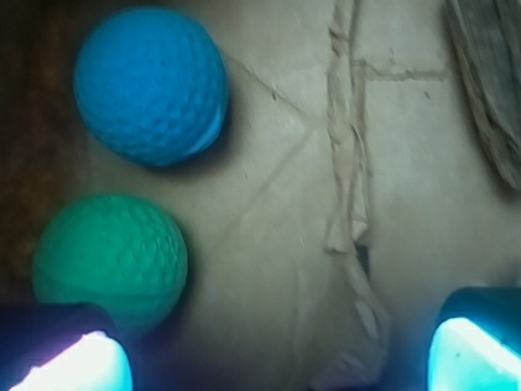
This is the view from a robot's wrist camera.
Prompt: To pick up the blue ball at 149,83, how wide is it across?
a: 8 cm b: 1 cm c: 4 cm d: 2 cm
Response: c

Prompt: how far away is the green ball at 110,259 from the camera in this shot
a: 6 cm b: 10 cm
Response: b

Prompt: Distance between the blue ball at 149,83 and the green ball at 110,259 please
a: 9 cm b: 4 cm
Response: b

